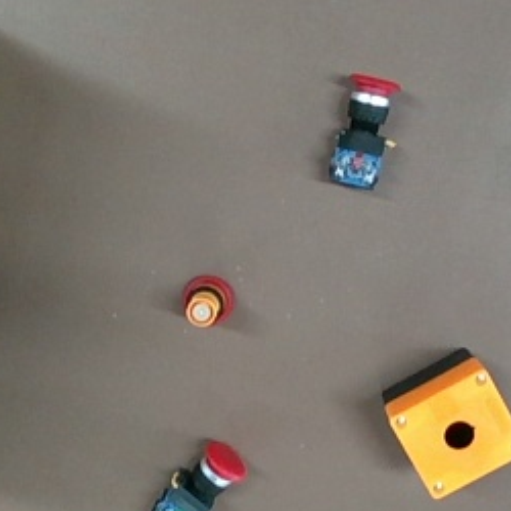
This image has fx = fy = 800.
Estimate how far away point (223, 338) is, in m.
0.617
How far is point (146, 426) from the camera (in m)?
0.629
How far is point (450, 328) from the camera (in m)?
0.617
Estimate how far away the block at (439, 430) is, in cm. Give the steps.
Real span ~ 7.7 cm
Endpoints: (405, 449), (500, 397)
Span in pixels = sqrt((500 - 405)**2 + (449 - 397)**2) = 108 px
Depth = focal length * real span / span in pixels = 800 * 7.7 / 108 = 57.0 cm
